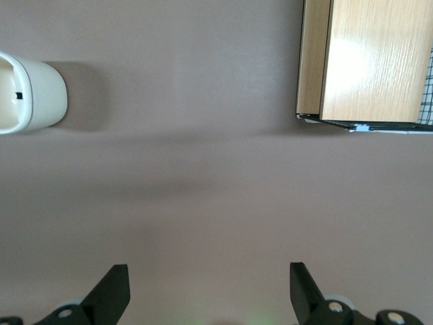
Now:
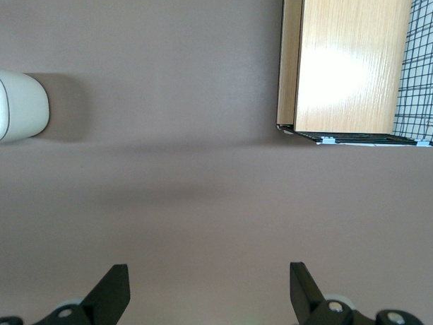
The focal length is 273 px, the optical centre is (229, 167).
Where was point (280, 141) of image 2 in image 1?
[300, 130]
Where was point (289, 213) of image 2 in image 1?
[306, 202]
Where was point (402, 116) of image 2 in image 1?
[430, 104]
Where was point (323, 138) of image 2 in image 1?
[357, 126]
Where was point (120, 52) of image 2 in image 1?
[139, 40]
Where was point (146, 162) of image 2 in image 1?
[165, 152]
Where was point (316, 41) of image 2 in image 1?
[346, 28]
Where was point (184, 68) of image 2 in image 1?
[204, 56]
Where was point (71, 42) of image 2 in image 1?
[89, 29]
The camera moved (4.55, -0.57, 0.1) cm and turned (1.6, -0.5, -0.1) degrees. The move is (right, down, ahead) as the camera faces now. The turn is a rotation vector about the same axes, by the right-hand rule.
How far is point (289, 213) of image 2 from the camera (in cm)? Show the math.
Match in image 1: (306, 202)
Lens distortion: small
With the camera's turn undone = (306, 202) rotated by (-1.6, 0.5, 0.1) degrees = (309, 210)
Parallax in x = 309 − 289 = 20 px
Pixels from centre = 309 − 229 = 80 px
Depth = (focal length × move right − pixels from centre × move ahead) ÷ parallax = (273 × 4.55 − 80 × 0.1) ÷ 20 = (1242.15 − 8) ÷ 20 = 1234.15 ÷ 20 = 61.7 cm
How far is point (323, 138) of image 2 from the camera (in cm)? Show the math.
Match in image 1: (357, 126)
Lens distortion: small
With the camera's turn undone = (357, 126) rotated by (-1.6, 0.5, 0.1) degrees = (359, 134)
Parallax in x = 359 − 323 = 36 px
Pixels from centre = 359 − 229 = 130 px
Depth = (focal length × move right − pixels from centre × move ahead) ÷ parallax = (273 × 4.55 − 130 × 0.1) ÷ 36 = (1242.15 − 13) ÷ 36 = 1229.15 ÷ 36 = 34.1 cm
